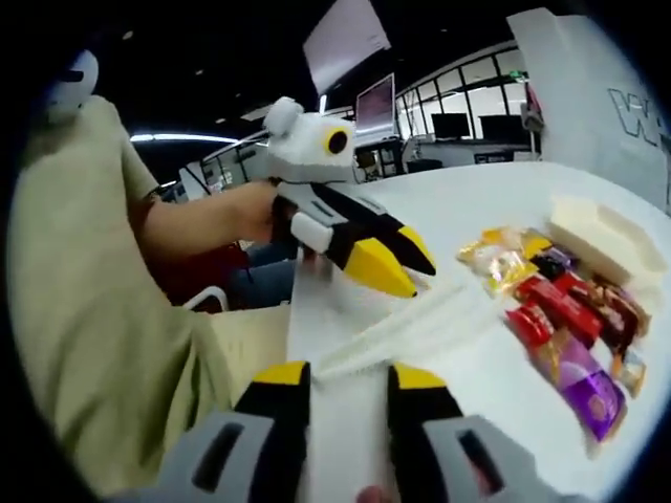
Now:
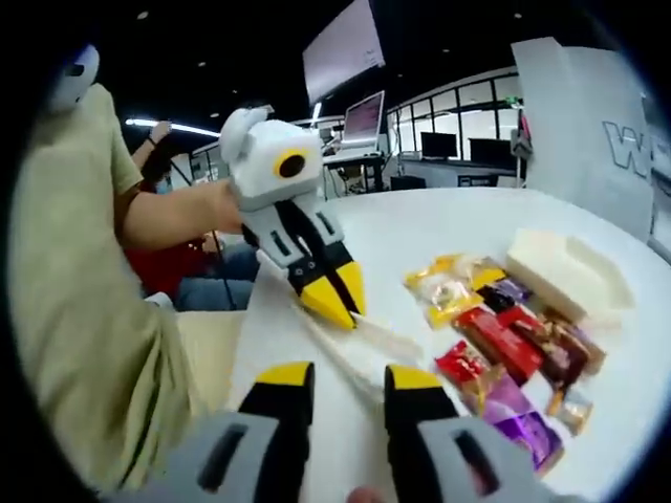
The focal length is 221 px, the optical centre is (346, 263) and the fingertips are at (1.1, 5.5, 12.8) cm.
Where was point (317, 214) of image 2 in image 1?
[354, 193]
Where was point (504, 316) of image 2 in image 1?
[560, 283]
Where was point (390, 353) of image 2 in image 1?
[456, 324]
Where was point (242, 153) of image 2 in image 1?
[287, 131]
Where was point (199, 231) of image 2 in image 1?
[227, 236]
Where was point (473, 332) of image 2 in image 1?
[535, 299]
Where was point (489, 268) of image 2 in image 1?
[535, 238]
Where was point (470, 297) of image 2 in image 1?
[525, 266]
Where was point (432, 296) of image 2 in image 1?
[489, 267]
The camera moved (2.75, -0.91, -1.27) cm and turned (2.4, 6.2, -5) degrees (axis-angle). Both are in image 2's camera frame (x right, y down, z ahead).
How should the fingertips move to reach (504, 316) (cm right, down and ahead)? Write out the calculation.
Same point in image 1: (560, 283)
Lens distortion: too large to triangulate
Estimated depth ≈ 14.4 cm
Right of the camera ≈ 13.0 cm
Down from the camera ≈ 4.4 cm
From the fingertips = (right, down, depth) - fingertips = (13.0, 4.4, 14.4) - (1.1, 5.5, 12.8) = (11.9, -1.1, 1.6) cm
Between the fingers? no
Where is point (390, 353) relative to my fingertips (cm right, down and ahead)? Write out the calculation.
Same point in image 1: (456, 324)
Lens distortion: too large to triangulate
Estimated depth ≈ 15.0 cm
Right of the camera ≈ 3.2 cm
Down from the camera ≈ 6.6 cm
From the fingertips = (right, down, depth) - fingertips = (3.2, 6.6, 15.0) - (1.1, 5.5, 12.8) = (2.1, 1.1, 2.2) cm
Between the fingers? no
